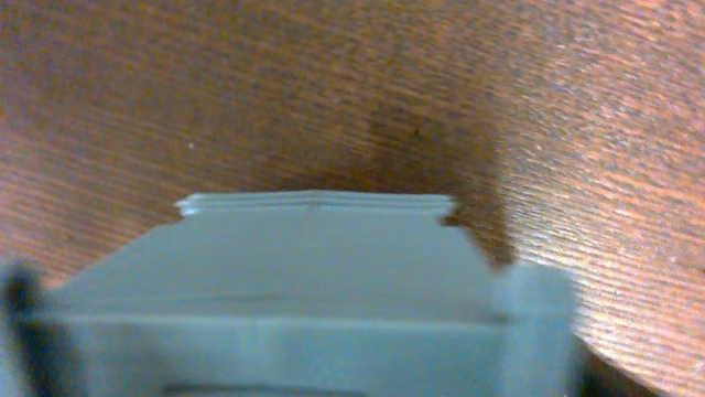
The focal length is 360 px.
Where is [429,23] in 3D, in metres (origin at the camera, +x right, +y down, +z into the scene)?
(0.018, -0.039, 0.079)

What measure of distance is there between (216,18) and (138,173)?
43 millimetres

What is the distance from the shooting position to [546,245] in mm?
91

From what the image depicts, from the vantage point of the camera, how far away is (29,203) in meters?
0.094

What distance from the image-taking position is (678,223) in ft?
0.290

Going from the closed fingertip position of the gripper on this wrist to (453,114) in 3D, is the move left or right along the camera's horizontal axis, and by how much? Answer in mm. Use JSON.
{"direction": "right", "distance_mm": 25}

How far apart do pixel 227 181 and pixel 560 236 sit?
8.5 centimetres

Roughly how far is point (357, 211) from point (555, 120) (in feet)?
0.169

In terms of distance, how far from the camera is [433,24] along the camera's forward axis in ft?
0.260

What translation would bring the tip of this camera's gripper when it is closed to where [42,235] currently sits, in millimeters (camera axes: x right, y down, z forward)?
(-83, -25, 1)

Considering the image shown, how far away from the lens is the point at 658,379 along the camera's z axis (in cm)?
10.0

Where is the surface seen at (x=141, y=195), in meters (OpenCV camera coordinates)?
(-0.054, 0.000, 0.092)

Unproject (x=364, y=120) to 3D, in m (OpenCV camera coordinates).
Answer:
(0.003, -0.018, 0.085)

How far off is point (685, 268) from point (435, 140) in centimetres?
7.4

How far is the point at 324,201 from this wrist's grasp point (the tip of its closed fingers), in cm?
3.5

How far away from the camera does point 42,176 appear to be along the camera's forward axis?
9.2 centimetres

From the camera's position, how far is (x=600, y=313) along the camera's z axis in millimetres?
96

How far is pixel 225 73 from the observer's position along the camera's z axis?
0.084 meters

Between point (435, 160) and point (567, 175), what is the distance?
0.033 metres

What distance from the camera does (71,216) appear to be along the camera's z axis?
0.309 ft

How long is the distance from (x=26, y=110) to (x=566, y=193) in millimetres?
135
